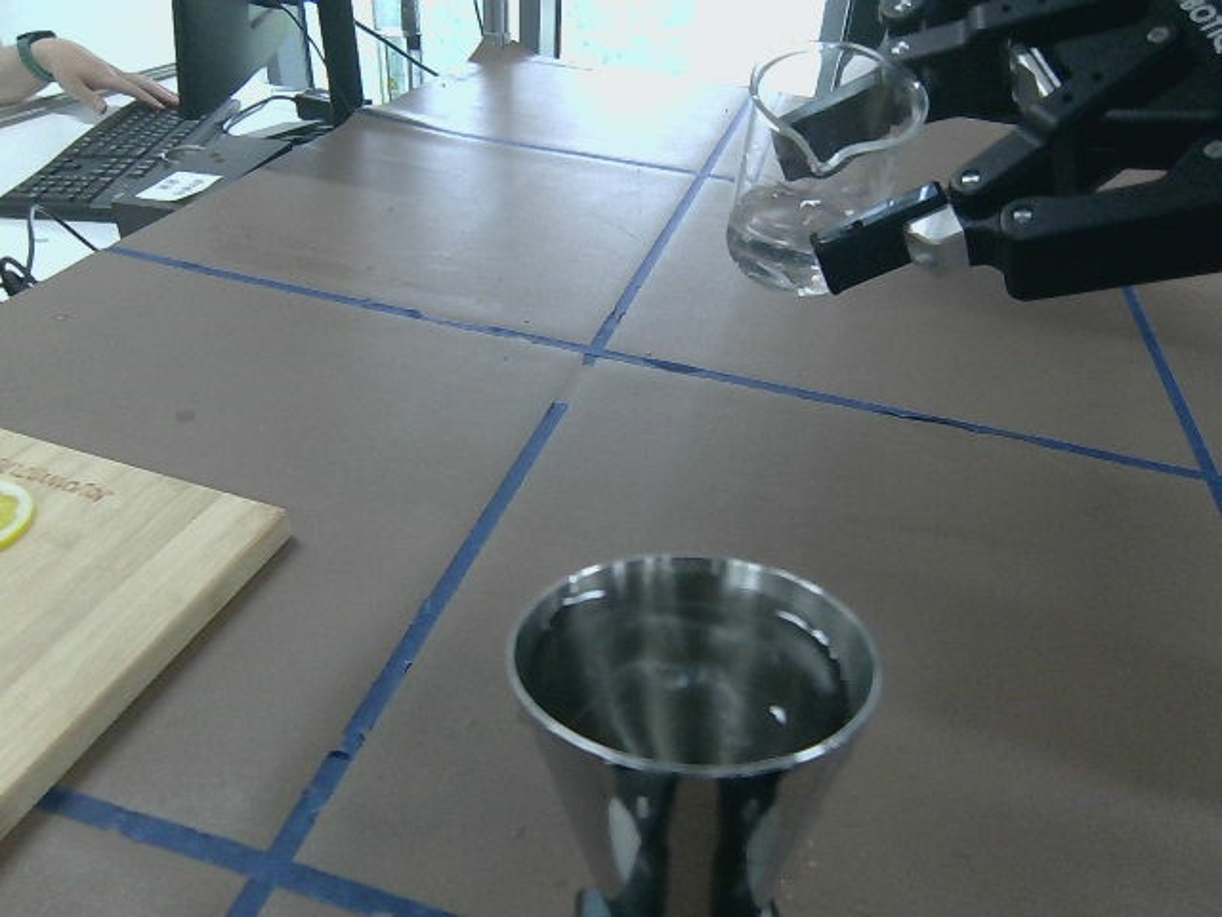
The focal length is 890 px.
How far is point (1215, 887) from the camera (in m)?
0.329
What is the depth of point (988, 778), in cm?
36.2
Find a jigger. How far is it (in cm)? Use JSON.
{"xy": [697, 692], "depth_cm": 13.2}
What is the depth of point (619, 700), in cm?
13.2
